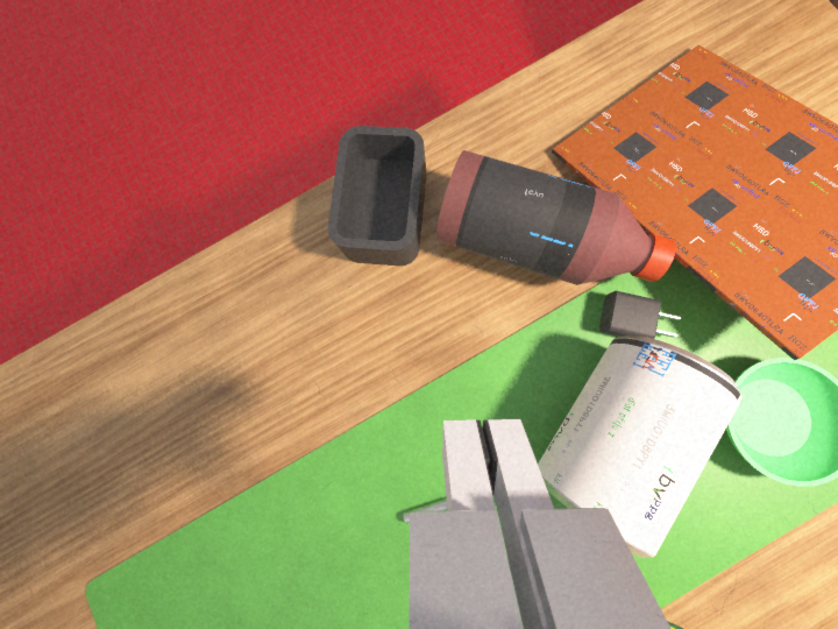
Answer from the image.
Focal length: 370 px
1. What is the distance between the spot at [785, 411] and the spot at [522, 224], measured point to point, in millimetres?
228 mm
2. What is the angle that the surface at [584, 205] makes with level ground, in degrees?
9 deg
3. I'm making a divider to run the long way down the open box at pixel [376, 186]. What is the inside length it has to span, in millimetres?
82 mm
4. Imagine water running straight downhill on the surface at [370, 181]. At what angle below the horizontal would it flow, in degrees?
0 deg
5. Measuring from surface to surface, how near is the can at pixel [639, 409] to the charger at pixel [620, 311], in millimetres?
7 mm
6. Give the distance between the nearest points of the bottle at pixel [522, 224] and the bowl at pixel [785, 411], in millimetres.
84 mm
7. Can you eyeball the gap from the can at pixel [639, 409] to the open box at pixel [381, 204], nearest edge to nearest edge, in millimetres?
151 mm
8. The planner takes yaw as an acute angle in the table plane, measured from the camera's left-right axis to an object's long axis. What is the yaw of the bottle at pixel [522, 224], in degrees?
20 deg
